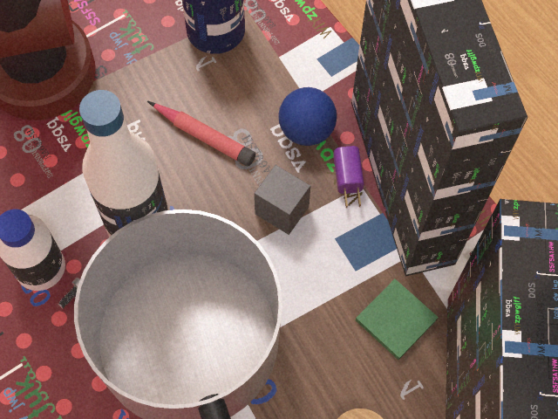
The plug at column 349, row 171 lies at roughly 0.91 m from the camera.
The distance between the camera and the marker at column 207, row 134 comes out to 0.94 m.
Looking through the camera, pixel column 451, row 207 is about 0.76 m away.
Pixel column 160, row 310 lies at roughly 0.88 m from the camera.
The ball at column 307, row 116 has a depth from the camera of 0.90 m.
Measured from the camera, the block at column 282, row 199 is 0.87 m away.
